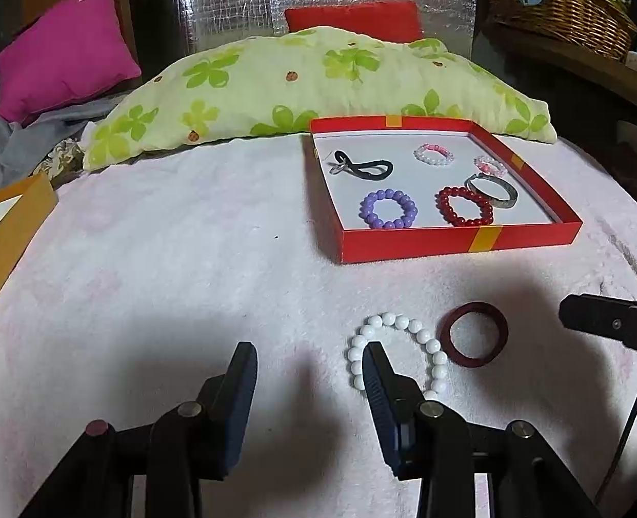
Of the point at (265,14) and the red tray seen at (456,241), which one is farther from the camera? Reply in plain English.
Probably the point at (265,14).
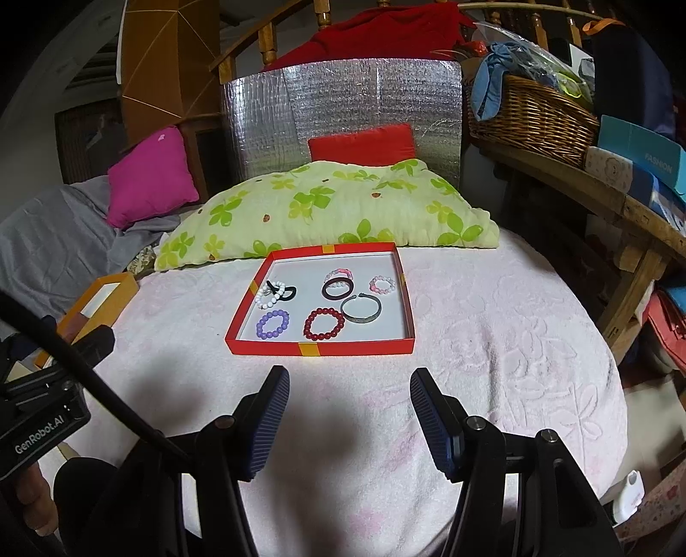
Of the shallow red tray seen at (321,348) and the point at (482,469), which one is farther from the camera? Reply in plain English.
Probably the shallow red tray seen at (321,348).
